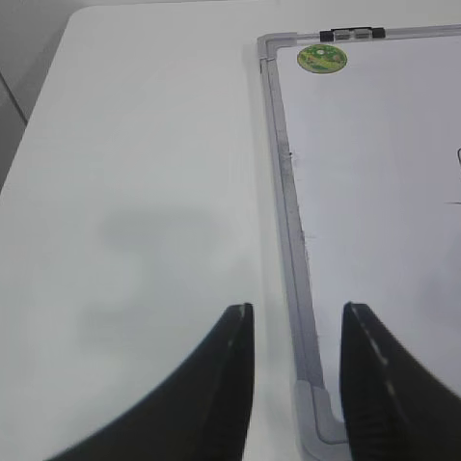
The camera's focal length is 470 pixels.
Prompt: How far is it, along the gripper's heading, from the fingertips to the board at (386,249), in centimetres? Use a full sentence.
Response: Along the tool axis, the board at (386,249) sits beyond the tool tip by 22.8 centimetres.

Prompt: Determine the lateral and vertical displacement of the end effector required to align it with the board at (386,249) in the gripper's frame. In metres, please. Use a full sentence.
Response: Aligning the claw with the board at (386,249) in the tool frame takes 0.070 metres right and 0.083 metres down.

